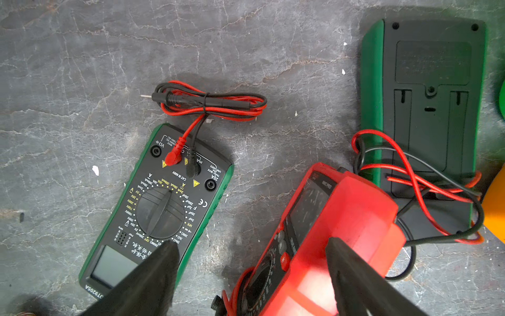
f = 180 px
If a sheet were pulled sideways across the picture so it covered the dark green multimeter at (167, 203) before the red meter at (337, 205), which side would it come from, left or right?

left

With two side-by-side cameras at this spot, which would have the smaller pixel offset between views: the red meter at (337, 205) or the dark green multimeter at (167, 203)?

the dark green multimeter

If a lamp at the camera lit two equally pale objects, which would get less light, the red meter at (337, 205) or the dark green multimeter at (167, 203)?

the dark green multimeter

To line the dark green multimeter at (167, 203) up horizontally with the red meter at (337, 205) in the image, which way should it not slide, right or left?

left

